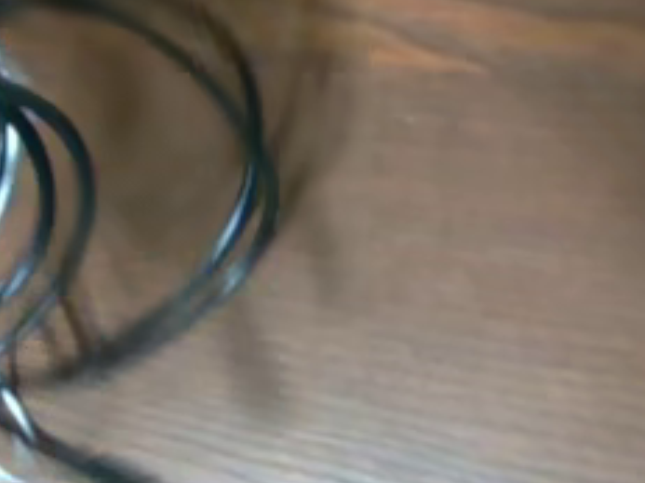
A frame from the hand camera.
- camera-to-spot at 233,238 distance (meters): 0.31
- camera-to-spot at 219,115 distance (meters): 0.32
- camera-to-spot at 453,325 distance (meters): 0.28
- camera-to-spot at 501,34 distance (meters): 0.29
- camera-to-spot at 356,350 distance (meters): 0.29
